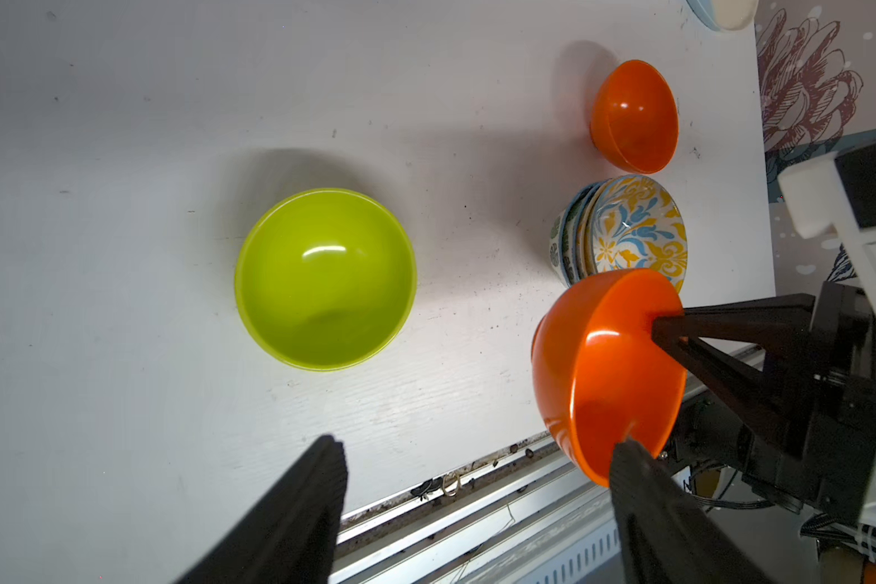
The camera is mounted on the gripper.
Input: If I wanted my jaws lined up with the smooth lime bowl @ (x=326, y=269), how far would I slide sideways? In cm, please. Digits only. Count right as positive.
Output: -12
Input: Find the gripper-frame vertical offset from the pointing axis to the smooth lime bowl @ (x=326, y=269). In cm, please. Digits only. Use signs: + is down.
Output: 6
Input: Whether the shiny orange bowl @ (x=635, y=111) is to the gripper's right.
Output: yes
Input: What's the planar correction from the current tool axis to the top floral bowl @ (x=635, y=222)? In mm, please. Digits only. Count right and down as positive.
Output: (145, 57)
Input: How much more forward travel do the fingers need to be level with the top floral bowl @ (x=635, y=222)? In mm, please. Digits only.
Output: 263
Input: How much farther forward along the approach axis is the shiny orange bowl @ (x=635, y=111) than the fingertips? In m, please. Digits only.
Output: 0.38
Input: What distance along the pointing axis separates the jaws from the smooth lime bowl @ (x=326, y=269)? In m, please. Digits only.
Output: 0.18
